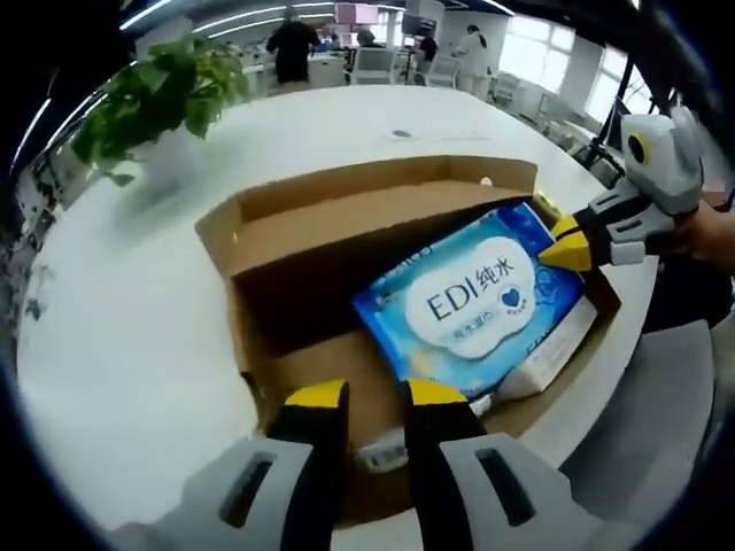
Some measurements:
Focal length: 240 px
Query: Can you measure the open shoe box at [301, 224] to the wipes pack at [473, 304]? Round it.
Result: Approx. 15 centimeters.
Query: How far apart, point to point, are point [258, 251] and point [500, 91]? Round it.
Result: Approx. 500 centimeters.
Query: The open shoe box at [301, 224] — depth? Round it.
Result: Approx. 20 centimeters.
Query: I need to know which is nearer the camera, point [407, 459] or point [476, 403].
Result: Point [407, 459].
